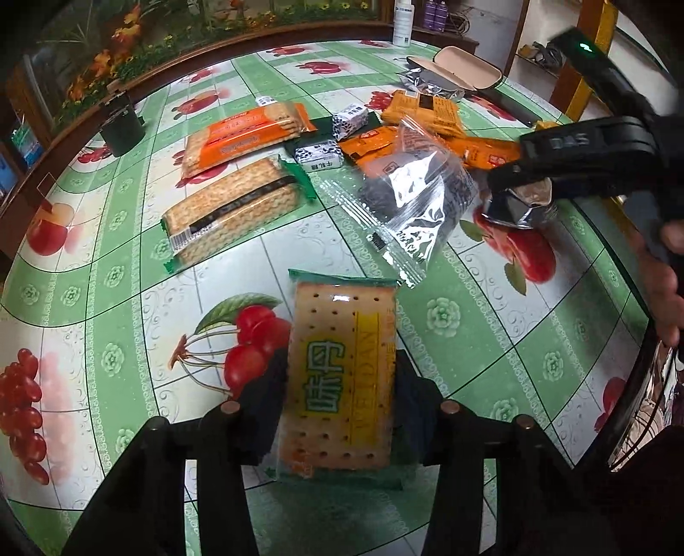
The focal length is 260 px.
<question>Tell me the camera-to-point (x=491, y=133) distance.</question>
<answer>23.6 cm.</answer>
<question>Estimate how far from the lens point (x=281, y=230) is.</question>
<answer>16.4 cm.</answer>
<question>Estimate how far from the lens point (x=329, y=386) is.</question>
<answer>10.1 cm.</answer>
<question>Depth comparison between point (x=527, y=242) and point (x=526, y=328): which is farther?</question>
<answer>Point (x=527, y=242).</answer>
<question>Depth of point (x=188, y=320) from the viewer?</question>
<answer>13.6 cm.</answer>
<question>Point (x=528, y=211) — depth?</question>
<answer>15.0 cm.</answer>
